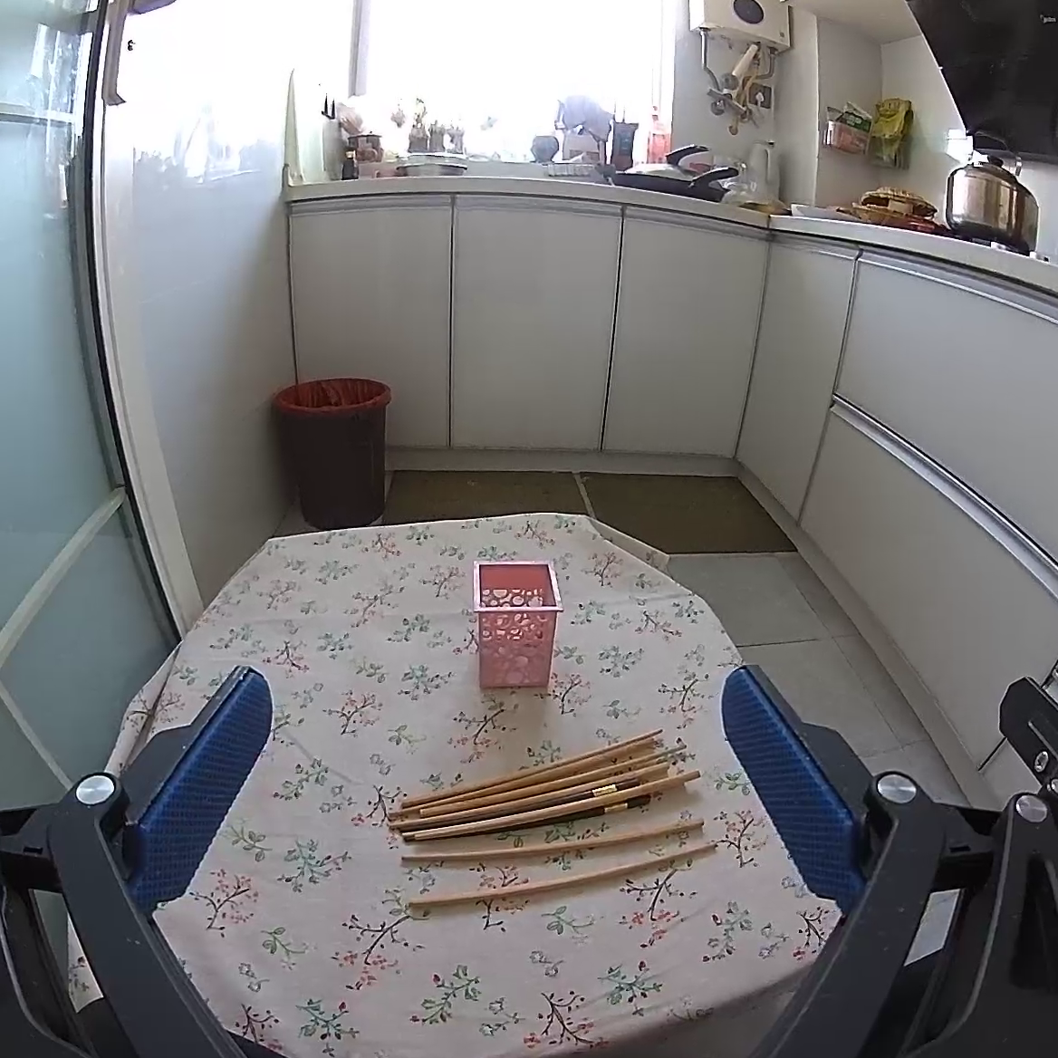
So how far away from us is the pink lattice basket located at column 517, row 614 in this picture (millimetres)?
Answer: 481
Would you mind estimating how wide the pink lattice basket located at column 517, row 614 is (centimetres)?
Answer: 7
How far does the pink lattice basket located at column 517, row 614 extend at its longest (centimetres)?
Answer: 12
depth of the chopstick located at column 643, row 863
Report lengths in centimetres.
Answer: 36
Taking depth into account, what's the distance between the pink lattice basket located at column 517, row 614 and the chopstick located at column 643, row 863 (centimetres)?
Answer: 24
